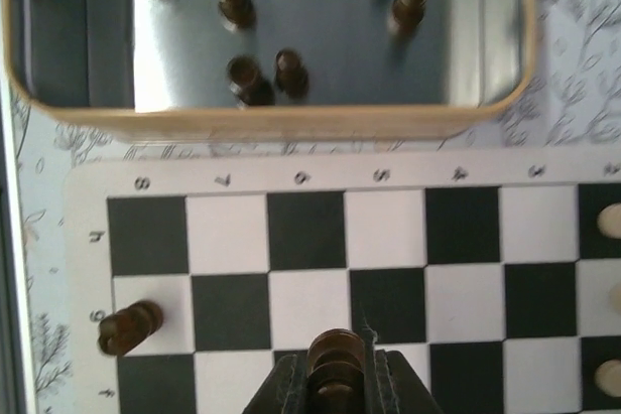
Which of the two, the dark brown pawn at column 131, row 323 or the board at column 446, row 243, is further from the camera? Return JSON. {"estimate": "board"}
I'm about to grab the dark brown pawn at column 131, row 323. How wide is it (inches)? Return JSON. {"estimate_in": 0.6}
